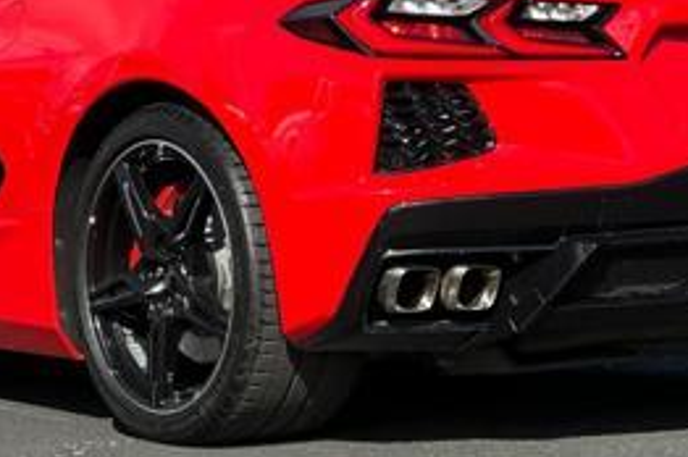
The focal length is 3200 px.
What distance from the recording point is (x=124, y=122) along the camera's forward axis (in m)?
7.21

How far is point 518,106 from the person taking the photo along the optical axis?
22.1 ft

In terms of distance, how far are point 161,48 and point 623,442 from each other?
139cm

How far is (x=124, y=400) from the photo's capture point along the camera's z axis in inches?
287

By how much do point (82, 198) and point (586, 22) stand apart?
1295 millimetres

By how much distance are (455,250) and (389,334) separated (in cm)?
23

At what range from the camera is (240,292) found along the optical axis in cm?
686

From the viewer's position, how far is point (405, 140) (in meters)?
6.68

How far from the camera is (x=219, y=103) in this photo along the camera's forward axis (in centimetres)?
686

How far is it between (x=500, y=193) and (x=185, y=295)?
821mm

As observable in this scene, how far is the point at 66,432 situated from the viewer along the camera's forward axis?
24.8 feet

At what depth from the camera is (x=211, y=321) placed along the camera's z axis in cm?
703

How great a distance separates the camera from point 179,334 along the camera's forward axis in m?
7.19

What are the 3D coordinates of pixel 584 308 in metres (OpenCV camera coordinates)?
(0.51, 0.17, 6.84)

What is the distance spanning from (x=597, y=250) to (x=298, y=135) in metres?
0.68

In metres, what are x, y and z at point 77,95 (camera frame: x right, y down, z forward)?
(-0.61, -0.30, 7.32)

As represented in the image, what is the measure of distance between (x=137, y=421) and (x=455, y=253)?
3.27 ft

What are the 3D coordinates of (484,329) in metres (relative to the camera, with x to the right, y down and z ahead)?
(0.30, 0.21, 6.79)
